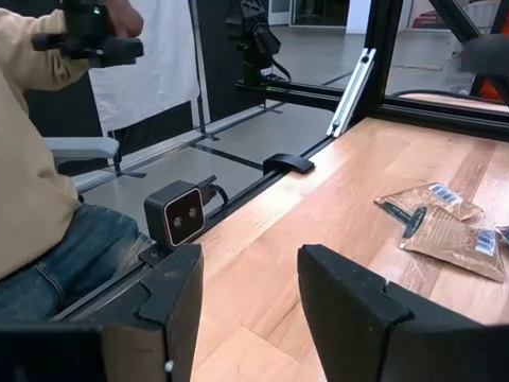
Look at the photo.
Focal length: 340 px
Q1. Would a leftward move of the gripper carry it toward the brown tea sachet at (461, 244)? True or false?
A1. False

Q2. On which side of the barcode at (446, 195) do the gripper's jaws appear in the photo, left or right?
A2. left

